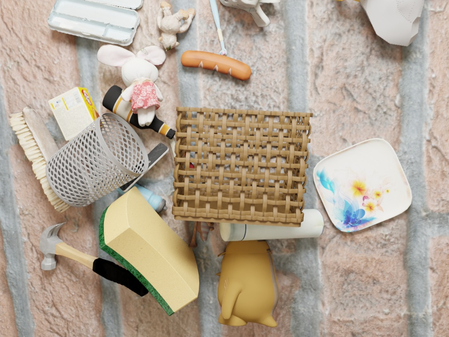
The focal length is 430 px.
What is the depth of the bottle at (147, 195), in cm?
104.2
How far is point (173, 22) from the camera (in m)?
0.935
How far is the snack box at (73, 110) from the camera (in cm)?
102.6
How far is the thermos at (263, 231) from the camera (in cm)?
95.3
